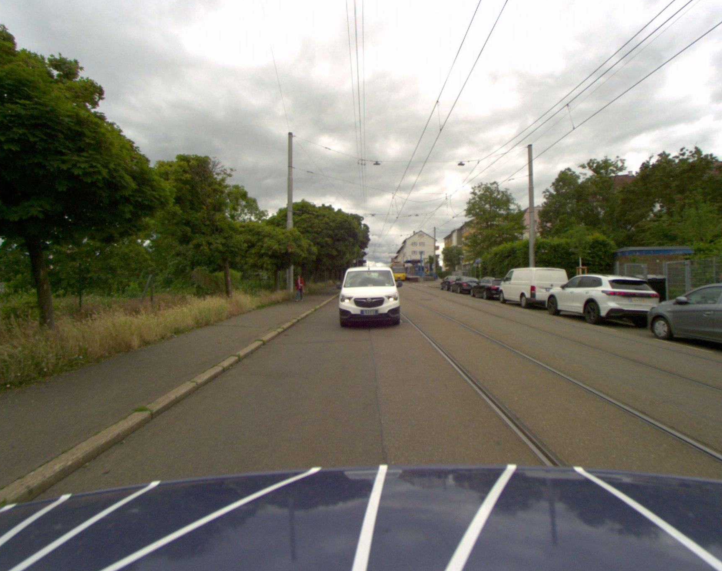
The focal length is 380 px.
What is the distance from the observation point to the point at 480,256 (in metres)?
41.1

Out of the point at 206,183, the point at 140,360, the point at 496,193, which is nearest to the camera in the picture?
the point at 140,360

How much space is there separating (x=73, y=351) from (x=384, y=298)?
682 cm

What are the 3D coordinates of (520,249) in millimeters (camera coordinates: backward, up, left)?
(-27393, 2663, -11921)

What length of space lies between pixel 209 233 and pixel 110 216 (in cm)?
776

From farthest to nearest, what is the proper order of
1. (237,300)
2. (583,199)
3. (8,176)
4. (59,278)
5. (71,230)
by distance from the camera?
(583,199)
(59,278)
(237,300)
(71,230)
(8,176)

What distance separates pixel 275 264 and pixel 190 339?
999 cm

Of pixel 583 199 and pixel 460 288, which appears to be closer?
pixel 460 288

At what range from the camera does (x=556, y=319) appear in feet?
47.1

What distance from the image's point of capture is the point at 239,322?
13103 millimetres

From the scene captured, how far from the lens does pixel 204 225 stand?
526 inches

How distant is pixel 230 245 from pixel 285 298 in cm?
806

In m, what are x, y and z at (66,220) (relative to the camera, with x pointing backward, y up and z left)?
(-6.45, 1.05, 4.73)

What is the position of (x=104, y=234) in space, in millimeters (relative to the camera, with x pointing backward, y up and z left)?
(-6948, 899, 4458)

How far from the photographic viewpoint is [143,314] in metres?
10.0

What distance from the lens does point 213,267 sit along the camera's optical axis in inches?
1290

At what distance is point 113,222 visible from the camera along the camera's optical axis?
6016 mm

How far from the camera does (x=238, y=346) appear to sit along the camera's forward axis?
358 inches

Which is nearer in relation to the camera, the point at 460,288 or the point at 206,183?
the point at 206,183

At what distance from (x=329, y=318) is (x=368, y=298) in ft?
14.8

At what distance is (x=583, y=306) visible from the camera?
12316 mm

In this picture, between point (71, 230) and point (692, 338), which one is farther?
point (692, 338)

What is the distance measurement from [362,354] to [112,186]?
5155mm
